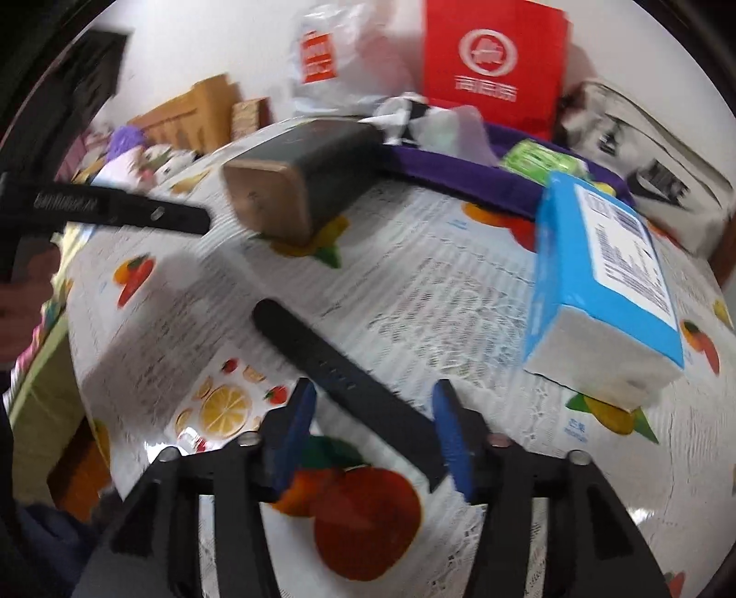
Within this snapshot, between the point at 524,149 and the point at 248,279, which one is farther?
the point at 524,149

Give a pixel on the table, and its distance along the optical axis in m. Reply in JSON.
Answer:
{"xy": [460, 285], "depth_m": 0.173}

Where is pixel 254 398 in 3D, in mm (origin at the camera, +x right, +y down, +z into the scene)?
(-60, 43, 128)

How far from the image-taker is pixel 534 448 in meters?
0.107

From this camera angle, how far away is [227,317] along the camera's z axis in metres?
0.158

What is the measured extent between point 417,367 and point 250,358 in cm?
8.9

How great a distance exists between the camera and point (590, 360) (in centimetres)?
10.4

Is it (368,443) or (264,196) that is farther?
(264,196)

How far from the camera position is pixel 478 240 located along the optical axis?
0.663ft

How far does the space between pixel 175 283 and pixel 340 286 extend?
13.1cm

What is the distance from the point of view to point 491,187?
214mm

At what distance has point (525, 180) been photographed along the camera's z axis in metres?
0.198

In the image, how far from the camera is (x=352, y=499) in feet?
0.332

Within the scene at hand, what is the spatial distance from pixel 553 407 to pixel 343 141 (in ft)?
0.734

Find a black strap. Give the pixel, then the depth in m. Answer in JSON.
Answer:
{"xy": [341, 382], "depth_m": 0.134}

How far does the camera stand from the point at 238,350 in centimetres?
14.4

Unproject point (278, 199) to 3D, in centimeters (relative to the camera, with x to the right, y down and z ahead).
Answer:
(-6.5, -7.6, 17.3)

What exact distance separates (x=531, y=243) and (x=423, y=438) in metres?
0.177

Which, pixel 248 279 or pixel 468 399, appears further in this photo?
pixel 248 279
